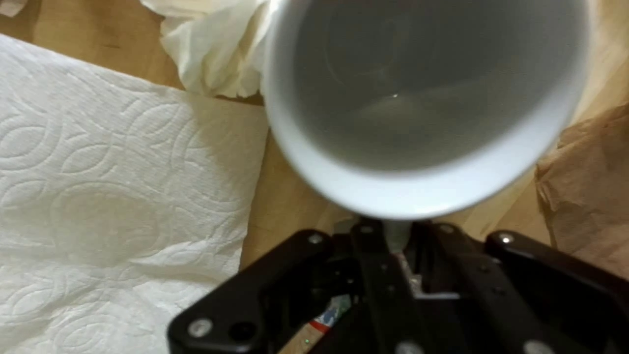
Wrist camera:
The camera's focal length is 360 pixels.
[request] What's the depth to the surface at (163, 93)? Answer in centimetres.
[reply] 15.7 centimetres.
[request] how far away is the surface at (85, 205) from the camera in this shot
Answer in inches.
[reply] 7.0 inches.
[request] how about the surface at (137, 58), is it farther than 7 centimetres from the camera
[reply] Yes.
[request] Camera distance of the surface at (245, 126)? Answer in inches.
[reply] 7.0 inches.
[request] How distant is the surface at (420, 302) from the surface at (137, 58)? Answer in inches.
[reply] 6.3 inches.
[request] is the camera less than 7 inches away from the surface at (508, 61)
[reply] Yes.
